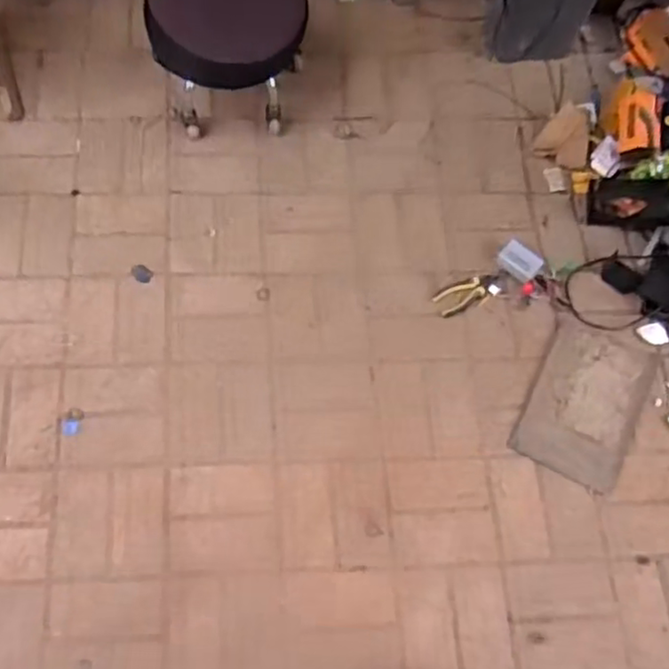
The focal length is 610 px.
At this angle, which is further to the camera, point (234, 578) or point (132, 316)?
point (132, 316)

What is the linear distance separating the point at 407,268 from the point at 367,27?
641 mm

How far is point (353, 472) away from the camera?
1.12 metres

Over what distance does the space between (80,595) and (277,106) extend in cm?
104.8

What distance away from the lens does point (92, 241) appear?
1239 millimetres

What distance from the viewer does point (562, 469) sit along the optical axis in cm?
118.3

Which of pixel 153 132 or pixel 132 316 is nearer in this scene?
pixel 132 316

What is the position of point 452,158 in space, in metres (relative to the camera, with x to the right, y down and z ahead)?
(0.247, -0.373, 1.432)

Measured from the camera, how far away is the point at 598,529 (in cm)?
114.4

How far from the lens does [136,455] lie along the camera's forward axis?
1076 millimetres

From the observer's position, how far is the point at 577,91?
5.126 ft

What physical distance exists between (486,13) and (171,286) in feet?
3.38

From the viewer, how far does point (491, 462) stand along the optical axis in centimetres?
117.2

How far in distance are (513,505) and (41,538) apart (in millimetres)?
852

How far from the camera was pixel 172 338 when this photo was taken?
1179 millimetres

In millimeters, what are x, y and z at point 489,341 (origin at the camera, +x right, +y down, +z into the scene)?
(303, 22, 1274)

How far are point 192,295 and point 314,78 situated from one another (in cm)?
59.2

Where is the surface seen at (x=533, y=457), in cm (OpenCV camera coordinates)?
(37.0, 24.0, 118.8)

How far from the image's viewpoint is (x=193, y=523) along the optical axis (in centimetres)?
103.1

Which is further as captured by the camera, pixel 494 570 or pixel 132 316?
pixel 132 316

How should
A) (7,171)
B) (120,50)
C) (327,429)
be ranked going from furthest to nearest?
1. (120,50)
2. (7,171)
3. (327,429)

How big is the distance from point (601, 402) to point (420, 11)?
1.03m

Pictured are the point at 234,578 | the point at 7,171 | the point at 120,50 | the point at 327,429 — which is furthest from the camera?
the point at 120,50
